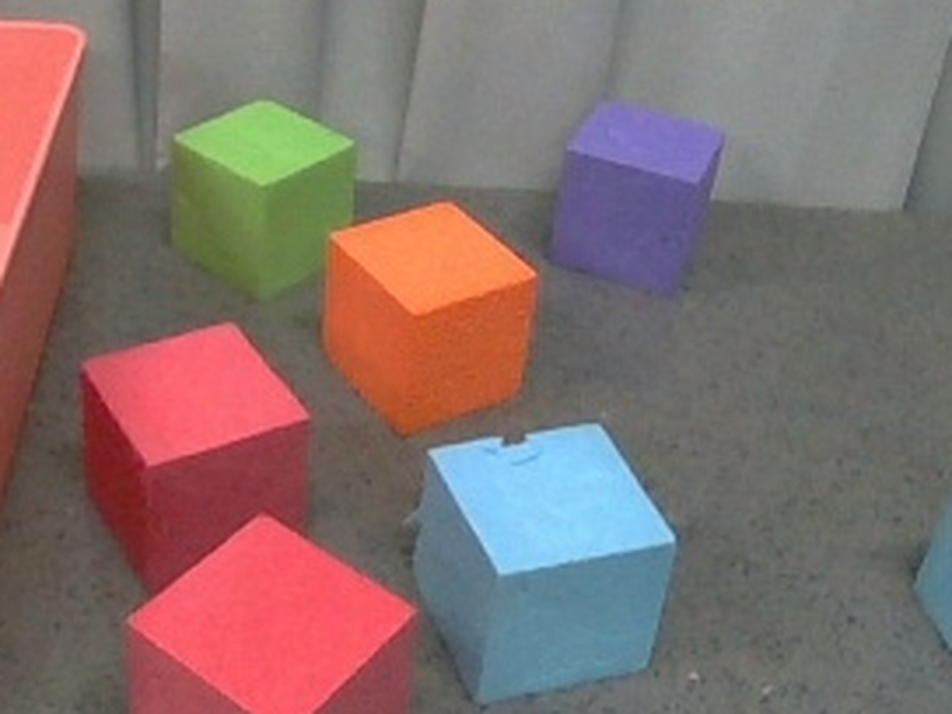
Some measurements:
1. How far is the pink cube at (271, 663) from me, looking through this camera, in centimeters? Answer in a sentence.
It's about 38.0 centimeters away.
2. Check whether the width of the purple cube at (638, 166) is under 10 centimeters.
Yes
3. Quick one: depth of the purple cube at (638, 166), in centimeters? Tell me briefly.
Around 62.6 centimeters.
